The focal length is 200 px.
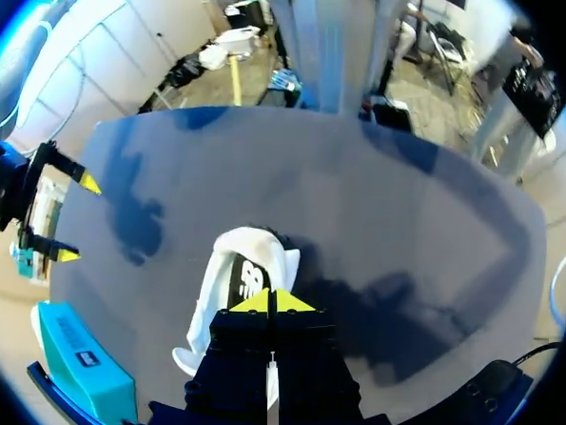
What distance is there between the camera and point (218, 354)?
6.1 cm

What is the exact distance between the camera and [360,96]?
59.4 cm

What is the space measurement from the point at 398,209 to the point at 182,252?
34.7 centimetres

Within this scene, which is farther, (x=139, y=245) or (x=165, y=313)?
(x=139, y=245)

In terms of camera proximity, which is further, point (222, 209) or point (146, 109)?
point (146, 109)

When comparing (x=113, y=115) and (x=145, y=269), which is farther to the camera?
(x=113, y=115)

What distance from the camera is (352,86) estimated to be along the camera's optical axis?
538 mm

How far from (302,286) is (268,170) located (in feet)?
0.599

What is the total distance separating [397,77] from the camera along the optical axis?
1.302m

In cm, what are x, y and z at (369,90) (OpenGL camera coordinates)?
(32.7, 45.2, -59.8)

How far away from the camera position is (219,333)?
2.71 inches

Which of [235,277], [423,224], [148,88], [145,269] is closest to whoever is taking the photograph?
[235,277]

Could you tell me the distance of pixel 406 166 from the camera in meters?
0.283

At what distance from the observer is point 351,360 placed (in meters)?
0.216

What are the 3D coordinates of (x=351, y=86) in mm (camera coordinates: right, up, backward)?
(228, 409, -536)

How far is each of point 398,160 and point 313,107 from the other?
0.532m

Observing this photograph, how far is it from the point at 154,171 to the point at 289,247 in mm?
322

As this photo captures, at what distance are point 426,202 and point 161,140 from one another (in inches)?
21.41

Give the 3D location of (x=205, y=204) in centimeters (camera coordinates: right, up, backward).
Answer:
(-12.7, 1.3, -31.4)

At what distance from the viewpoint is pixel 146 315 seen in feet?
0.894

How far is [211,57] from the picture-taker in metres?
1.537

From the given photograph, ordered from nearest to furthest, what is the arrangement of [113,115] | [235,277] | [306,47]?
[235,277] < [306,47] < [113,115]

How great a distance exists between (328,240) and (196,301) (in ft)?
0.724
